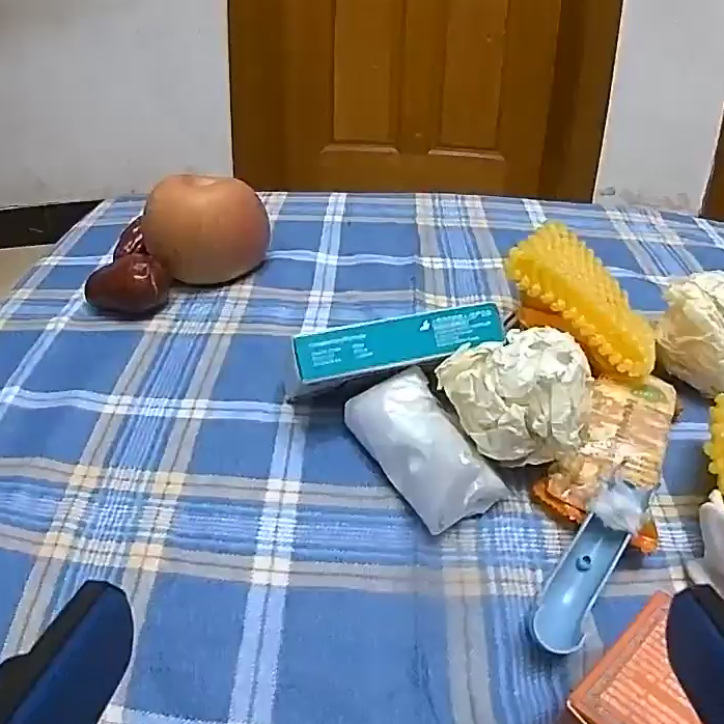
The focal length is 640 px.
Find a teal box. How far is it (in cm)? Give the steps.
Position in the image: (392, 346)
Edges: (291, 367), (500, 313)
Size in pixels = sqrt((500 - 291)^2 + (367 - 313)^2) = 216 px
True size ≈ 9.0 cm
Depth = focal length * true size / size in pixels = 640 * 9.0 / 216 = 26.7 cm
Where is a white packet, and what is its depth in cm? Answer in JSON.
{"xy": [423, 461], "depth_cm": 22.2}
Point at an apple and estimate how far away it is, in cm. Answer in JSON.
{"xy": [207, 229], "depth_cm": 33.3}
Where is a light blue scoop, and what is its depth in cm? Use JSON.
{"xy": [584, 585], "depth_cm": 20.0}
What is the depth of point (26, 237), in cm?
162.8
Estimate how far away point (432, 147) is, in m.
1.778
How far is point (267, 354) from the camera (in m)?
0.311
